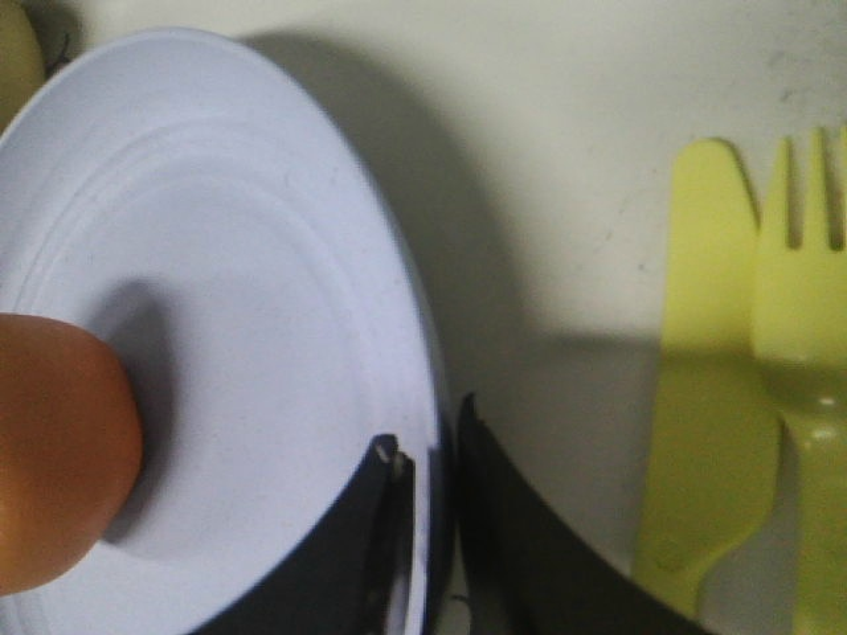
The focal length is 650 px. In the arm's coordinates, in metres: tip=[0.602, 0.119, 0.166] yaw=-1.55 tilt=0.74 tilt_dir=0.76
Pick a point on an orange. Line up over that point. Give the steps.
Orange: pixel (69, 413)
Going straight down, the gripper lands at: (436, 481)
Gap right in the picture ≈ -0.100 m
Gap up in the picture ≈ 0.014 m
Picture right, in the arm's axes = (cos(yaw), sin(yaw)) = (cos(-1.55), sin(-1.55)) = (0.021, -1.000)
Picture up, in the arm's axes = (-sin(yaw), cos(yaw)) = (1.000, 0.021)
Move = gap right × picture right + gap up × picture up = -0.100 × (0.021, -1.000) + 0.014 × (1.000, 0.021) = (0.012, 0.100) m
Goal = tip + move = (0.602, 0.119) + (0.012, 0.100) = (0.614, 0.219) m
Distance to move = √(0.012² + 0.100²) = 0.101 m
Lined up before moving (within 0.02 m)? 0.101 ≥ 0.02, so no
